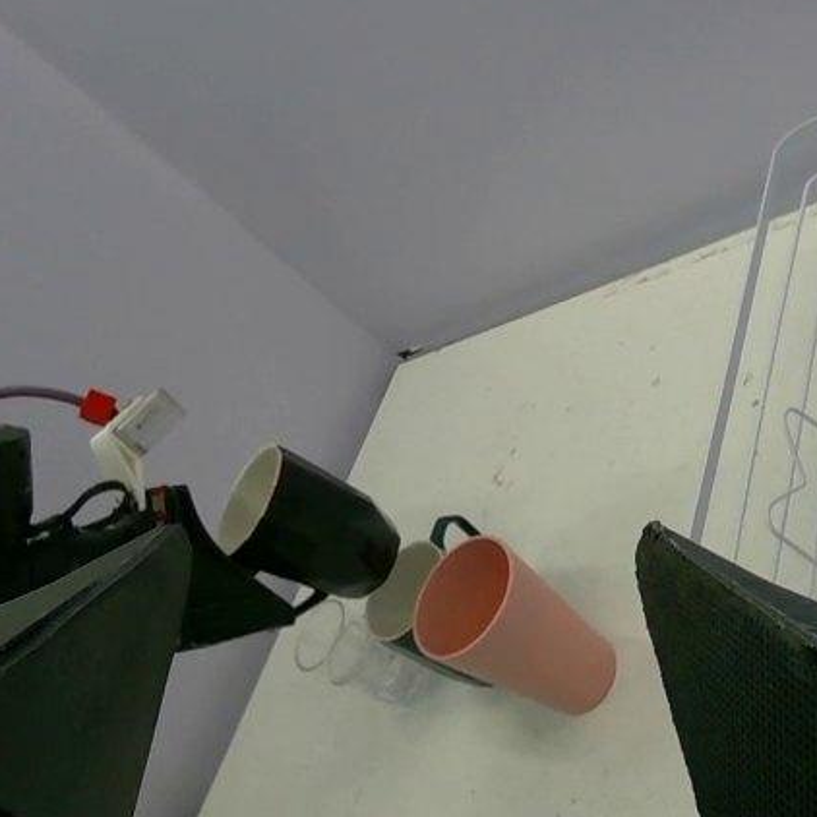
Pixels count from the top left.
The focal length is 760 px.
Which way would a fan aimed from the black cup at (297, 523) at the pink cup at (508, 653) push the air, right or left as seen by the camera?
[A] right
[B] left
[A] right
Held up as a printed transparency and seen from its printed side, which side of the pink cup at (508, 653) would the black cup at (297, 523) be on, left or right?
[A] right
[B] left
[B] left
